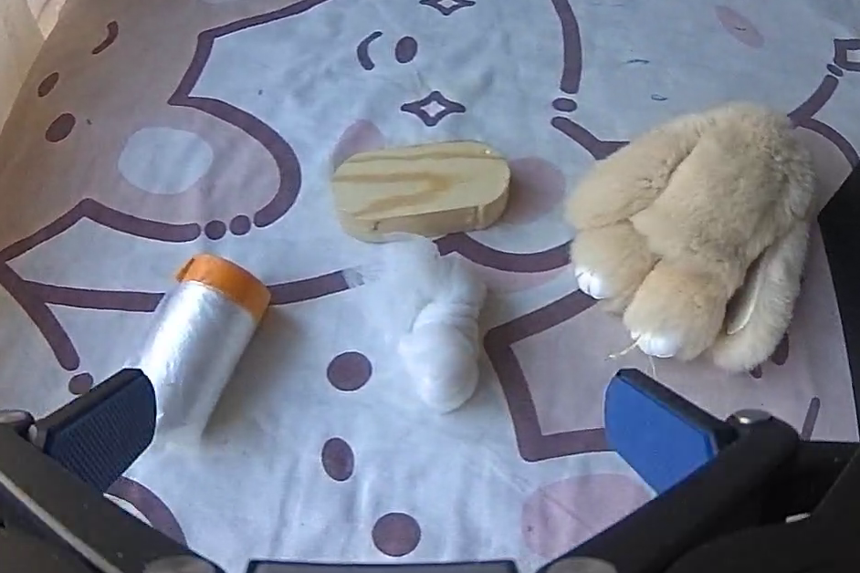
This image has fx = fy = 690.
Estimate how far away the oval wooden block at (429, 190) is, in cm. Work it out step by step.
True size ≈ 9.2 cm
Opposite edges: (334, 201), (508, 181)
Apparent size = sqrt((508 - 334)^2 + (201 - 181)^2) = 175 px
Depth = focal length * true size / apparent size = 690 * 9.2 / 175 = 36.3 cm
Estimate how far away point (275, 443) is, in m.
0.309
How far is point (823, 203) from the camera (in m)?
0.363
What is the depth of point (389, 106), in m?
0.414
